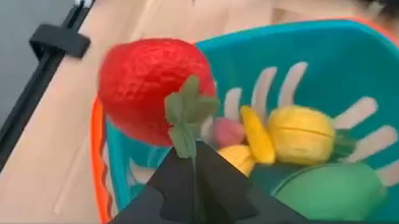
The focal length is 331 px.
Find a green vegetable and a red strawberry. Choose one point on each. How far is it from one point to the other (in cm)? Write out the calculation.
Green vegetable: pixel (336, 187), depth ≈ 23.3 cm
Red strawberry: pixel (148, 102), depth ≈ 10.8 cm
Offset in the image plane ≈ 14.4 cm
Depth offset = 23.3 − 10.8 = 12.5 cm
Distance = √(offset in the image plane² + depth offset²) = √(14.4² + 12.5²) = 19.1 cm
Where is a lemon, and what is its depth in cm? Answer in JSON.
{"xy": [300, 133], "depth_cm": 26.1}
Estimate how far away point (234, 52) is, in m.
0.237
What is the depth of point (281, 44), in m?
0.242
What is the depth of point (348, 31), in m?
0.238
